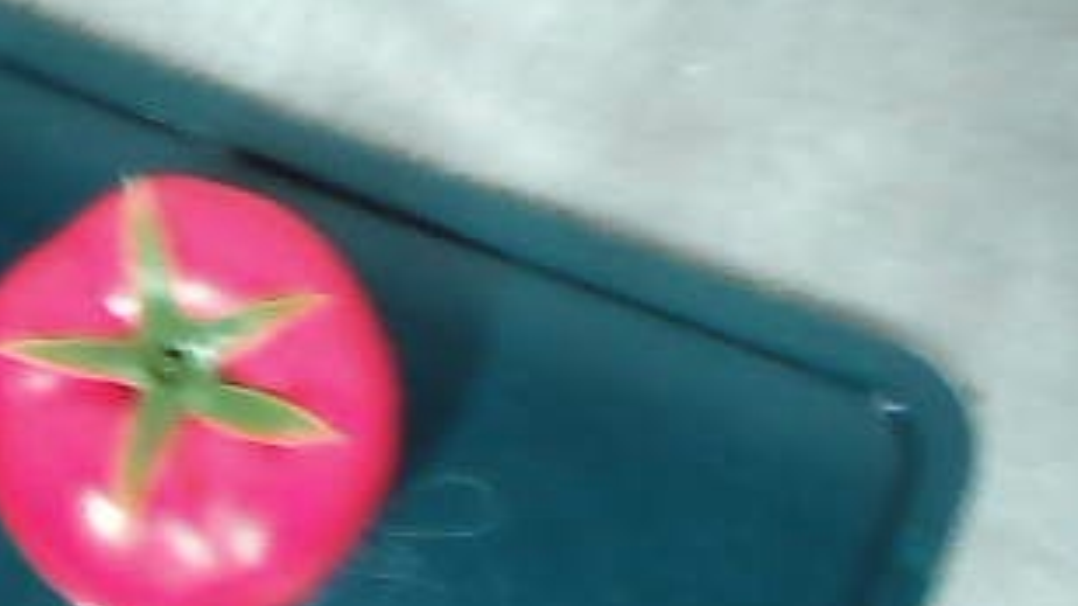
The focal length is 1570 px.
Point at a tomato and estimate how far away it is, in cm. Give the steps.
Pixel: (180, 387)
Endpoints: (51, 239), (322, 583)
Size in pixels = √((322 - 51)² + (583 - 239)²) = 438 px
Real size ≈ 7.6 cm
Distance = focal length · real size / size in pixels = 1570 · 7.6 / 438 = 27.2 cm
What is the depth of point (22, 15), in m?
0.323
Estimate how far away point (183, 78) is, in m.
0.323
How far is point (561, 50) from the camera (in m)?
0.329
